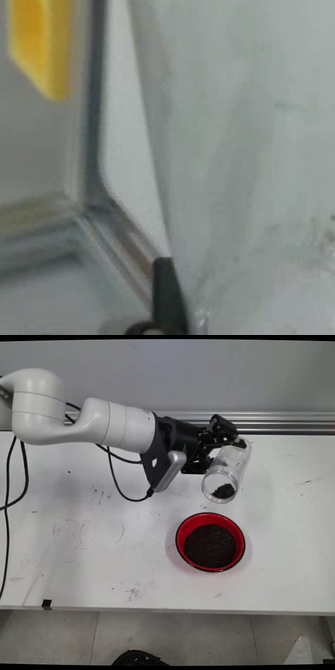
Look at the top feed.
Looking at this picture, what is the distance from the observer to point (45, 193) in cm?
106.0

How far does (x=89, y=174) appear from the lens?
3.336 feet

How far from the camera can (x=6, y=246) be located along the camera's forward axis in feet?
3.268

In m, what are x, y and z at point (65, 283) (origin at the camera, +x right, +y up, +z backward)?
(-0.123, -0.140, -0.998)

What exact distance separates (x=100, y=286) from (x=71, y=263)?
57mm

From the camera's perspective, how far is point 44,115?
1.333 m

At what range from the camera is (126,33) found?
746 millimetres

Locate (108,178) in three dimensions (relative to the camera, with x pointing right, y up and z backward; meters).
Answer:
(-0.060, -0.011, -0.848)

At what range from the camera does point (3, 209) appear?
1024mm

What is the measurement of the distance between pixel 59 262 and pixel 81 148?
149 mm

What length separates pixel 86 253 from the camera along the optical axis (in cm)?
102.2

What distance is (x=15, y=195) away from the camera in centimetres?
115.9

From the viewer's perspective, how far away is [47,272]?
3.320ft

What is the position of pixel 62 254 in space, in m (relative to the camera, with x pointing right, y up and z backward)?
(-0.132, -0.110, -1.040)
